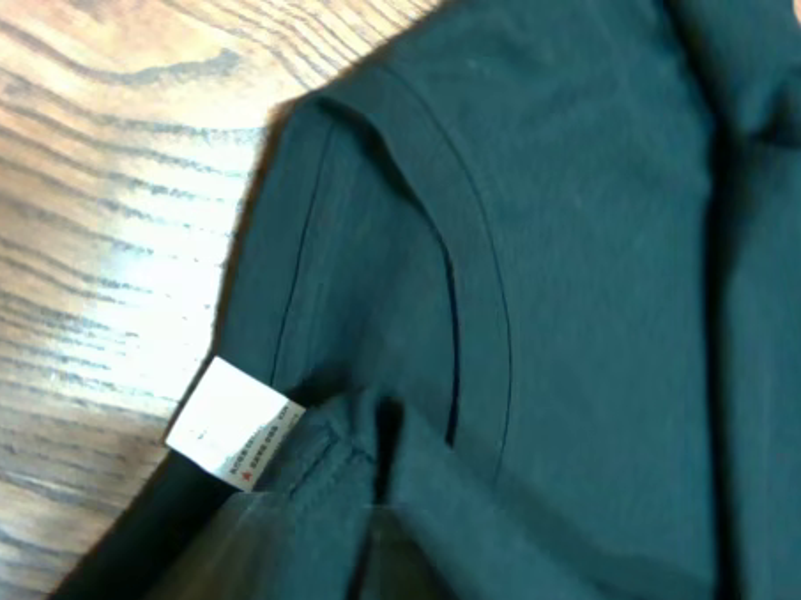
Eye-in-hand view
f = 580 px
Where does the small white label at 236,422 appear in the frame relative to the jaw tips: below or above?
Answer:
Above
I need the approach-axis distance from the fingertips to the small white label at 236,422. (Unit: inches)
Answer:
2.1
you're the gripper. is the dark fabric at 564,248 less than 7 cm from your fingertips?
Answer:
No
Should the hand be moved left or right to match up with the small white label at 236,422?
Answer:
left
